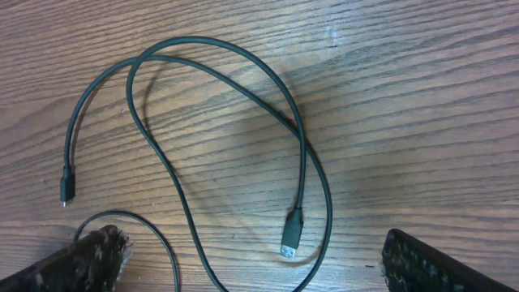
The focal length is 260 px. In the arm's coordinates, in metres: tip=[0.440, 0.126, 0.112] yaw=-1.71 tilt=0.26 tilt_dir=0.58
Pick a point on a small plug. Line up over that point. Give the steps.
Small plug: at (293, 230)
Where the gripper would land: (283, 155)
Gap right in the picture: about 0.010 m
Gap up in the picture: about -0.061 m
Picture right, in the arm's axes = (cos(yaw), sin(yaw)) = (cos(-1.71), sin(-1.71)) = (-0.139, -0.990)
Picture up, in the arm's axes = (-sin(yaw), cos(yaw)) = (0.990, -0.139)
Move = gap right * picture right + gap up * picture up = 0.010 * (-0.139, -0.990) + (-0.061) * (0.990, -0.139) = (-0.062, -0.001) m
New position = tip + move = (0.440, 0.126) + (-0.062, -0.001) = (0.378, 0.125) m
Distance to move = sqrt((-0.062)^2 + (-0.001)^2) = 0.062 m
Lined up before moving (within 0.02 m)? 0.062 >= 0.02, so no
